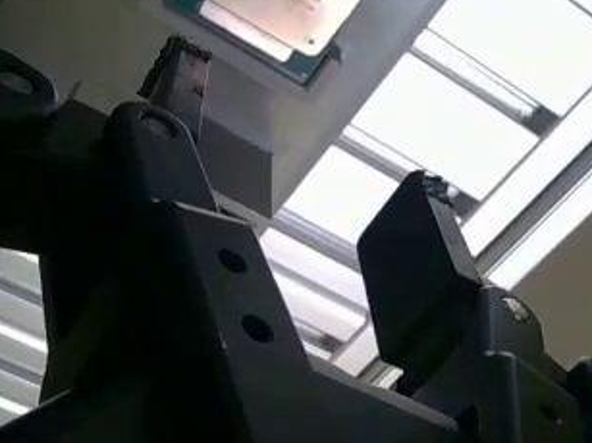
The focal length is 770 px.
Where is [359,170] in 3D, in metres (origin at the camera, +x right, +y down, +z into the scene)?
(0.021, -0.018, 0.258)

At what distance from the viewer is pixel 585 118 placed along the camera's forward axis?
0.821 ft

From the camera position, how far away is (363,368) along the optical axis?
0.32 metres

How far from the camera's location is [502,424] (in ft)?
0.29

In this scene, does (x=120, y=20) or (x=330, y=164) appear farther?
(x=330, y=164)

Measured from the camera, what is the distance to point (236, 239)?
0.297ft

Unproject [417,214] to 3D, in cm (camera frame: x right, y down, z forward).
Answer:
(2.3, -0.1, 14.5)

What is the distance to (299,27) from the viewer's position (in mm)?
205

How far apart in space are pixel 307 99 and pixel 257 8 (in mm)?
39

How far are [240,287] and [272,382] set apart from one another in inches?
0.52

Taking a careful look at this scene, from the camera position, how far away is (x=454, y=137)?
0.25 meters

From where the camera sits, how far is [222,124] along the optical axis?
237mm

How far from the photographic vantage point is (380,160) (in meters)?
0.26

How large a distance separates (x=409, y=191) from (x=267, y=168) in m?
0.09

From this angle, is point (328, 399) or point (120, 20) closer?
point (328, 399)

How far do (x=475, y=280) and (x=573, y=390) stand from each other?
2.3 centimetres

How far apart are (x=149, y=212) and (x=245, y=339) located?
0.02 metres

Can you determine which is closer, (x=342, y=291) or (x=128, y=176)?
(x=128, y=176)

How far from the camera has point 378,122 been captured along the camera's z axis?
24.8 centimetres

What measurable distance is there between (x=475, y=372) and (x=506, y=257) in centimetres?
18.6

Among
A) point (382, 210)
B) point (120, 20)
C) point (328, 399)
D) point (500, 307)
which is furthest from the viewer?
point (120, 20)

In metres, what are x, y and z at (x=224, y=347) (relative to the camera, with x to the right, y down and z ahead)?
(-0.007, 0.012, 0.073)

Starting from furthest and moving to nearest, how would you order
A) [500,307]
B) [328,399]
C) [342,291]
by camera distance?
[342,291], [500,307], [328,399]
